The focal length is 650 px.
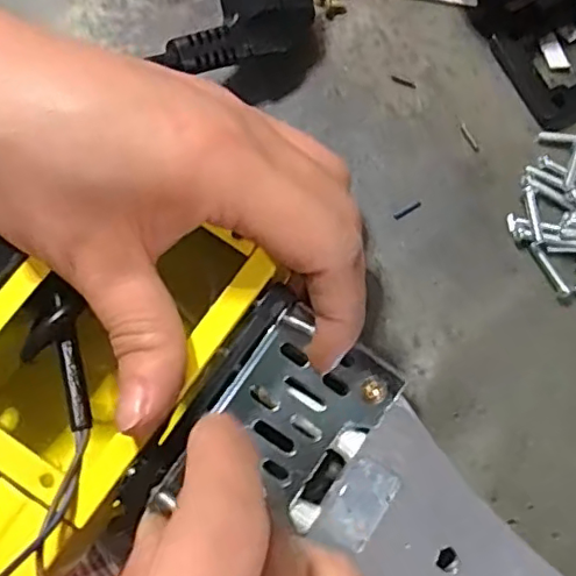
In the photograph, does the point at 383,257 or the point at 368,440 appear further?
the point at 383,257

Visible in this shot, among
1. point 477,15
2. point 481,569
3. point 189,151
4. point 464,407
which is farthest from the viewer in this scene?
point 477,15

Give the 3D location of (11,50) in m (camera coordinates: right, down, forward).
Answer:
(-0.068, -0.058, 0.163)

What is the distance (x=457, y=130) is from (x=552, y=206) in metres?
0.045

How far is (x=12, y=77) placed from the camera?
161 mm

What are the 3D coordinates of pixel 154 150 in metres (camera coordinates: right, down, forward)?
(-0.032, -0.033, 0.159)

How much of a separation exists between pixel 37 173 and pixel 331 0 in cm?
14.9

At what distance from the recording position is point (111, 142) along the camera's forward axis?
0.519 feet

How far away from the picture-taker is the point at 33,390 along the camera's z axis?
234mm

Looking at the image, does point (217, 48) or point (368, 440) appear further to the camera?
point (217, 48)

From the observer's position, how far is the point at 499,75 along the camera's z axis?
252mm

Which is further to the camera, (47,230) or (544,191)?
(544,191)

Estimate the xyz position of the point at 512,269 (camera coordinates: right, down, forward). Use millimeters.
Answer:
(81, -7, 229)

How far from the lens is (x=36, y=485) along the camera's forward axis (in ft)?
0.597

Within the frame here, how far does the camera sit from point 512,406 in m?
0.218

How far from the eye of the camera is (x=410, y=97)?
24.8 centimetres

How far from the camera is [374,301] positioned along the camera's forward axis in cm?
23.0

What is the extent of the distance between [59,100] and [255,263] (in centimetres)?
6.8

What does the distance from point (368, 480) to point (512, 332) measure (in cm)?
7.5

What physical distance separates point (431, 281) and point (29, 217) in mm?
133

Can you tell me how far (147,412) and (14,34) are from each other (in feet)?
0.331

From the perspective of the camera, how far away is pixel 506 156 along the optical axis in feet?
0.791

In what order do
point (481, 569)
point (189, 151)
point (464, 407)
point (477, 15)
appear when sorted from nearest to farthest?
point (189, 151), point (481, 569), point (464, 407), point (477, 15)
